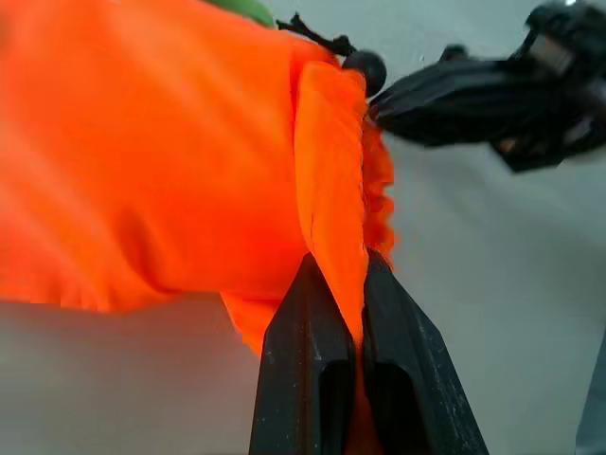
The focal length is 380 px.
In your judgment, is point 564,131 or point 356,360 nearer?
point 356,360

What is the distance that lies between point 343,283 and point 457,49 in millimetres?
151

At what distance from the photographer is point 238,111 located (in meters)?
0.109

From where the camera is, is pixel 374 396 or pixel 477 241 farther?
pixel 477 241

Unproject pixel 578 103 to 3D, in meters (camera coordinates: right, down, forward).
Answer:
(0.103, -0.047, 0.139)

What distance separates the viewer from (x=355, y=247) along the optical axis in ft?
0.245

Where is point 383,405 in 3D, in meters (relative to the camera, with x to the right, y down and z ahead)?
(0.014, 0.030, 0.063)

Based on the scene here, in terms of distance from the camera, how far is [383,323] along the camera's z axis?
0.065 metres

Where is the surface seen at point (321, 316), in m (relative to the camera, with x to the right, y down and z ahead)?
(0.003, 0.016, 0.067)

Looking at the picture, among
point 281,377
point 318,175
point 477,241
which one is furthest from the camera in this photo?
point 477,241

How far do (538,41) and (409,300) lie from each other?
13.2 cm

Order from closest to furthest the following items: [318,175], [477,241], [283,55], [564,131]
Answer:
[318,175] → [283,55] → [564,131] → [477,241]

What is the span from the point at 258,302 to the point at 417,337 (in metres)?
0.047

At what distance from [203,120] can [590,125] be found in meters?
0.145

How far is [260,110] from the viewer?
0.350 ft

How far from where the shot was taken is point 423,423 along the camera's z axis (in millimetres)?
55

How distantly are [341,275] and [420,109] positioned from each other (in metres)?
0.087

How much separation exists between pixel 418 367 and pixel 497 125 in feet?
0.392

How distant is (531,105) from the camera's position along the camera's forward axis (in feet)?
0.464

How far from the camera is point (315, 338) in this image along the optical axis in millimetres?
64

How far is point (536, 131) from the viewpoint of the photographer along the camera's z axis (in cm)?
15.2

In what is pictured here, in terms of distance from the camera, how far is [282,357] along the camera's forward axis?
6.2 centimetres

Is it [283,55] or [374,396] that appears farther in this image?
[283,55]
